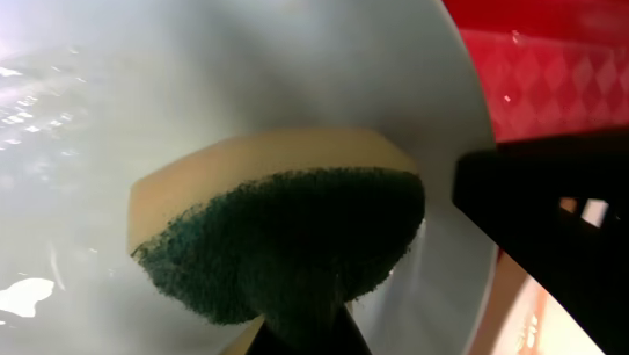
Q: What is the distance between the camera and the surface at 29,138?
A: about 78 millimetres
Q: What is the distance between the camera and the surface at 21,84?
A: about 75 millimetres
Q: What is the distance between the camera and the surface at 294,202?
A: about 68 millimetres
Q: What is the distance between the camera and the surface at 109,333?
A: about 93 millimetres
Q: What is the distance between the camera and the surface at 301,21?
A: about 88 millimetres
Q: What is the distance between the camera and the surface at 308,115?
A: about 97 millimetres
